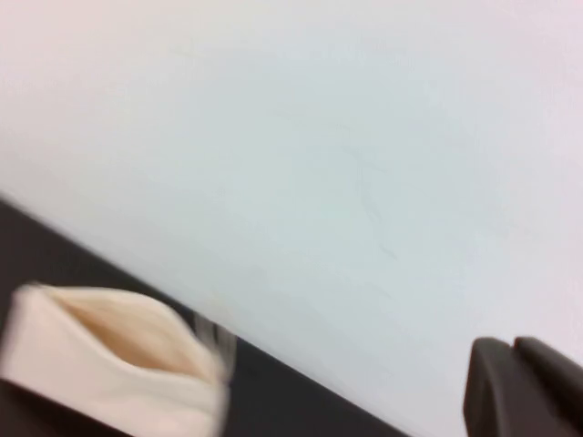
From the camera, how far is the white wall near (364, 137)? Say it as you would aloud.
four hundred eighty-five millimetres

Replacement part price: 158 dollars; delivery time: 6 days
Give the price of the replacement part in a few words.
158 dollars

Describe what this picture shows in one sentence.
A tilted, blurry close-up shows a large pale bluish-white surface above a dark area, with a cream-coloured, open-topped object at the lower left and part of a dark object at the lower right.

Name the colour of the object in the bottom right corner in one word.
Black

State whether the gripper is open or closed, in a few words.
Can't tell from this view

